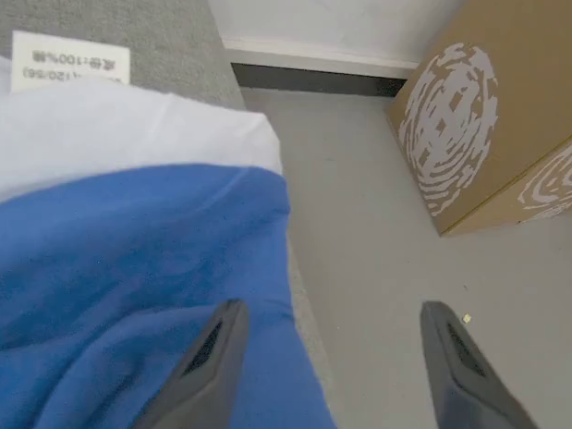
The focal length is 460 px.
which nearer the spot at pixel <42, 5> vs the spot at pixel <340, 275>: the spot at pixel <42, 5>
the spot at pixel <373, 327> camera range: 50.3 centimeters
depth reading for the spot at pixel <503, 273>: 59.9 centimeters
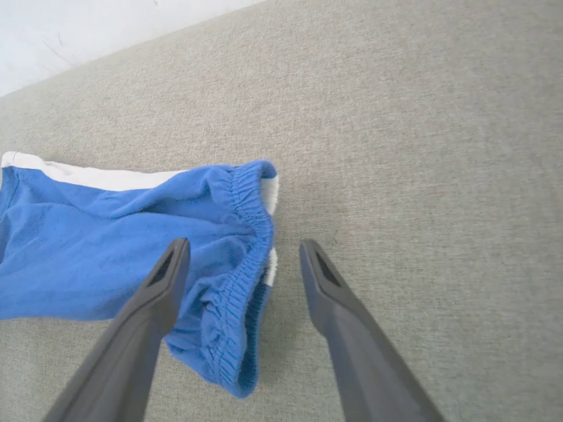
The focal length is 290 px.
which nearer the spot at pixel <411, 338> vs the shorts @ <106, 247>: the spot at pixel <411, 338>
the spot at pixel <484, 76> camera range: 20.9 centimeters
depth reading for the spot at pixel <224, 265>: 15.7 centimeters
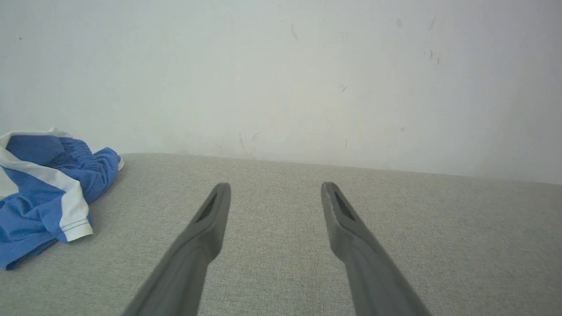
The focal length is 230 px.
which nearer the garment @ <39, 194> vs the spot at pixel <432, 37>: the garment @ <39, 194>
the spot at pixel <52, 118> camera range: 63.6 centimeters
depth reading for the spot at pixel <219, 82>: 54.4 centimeters
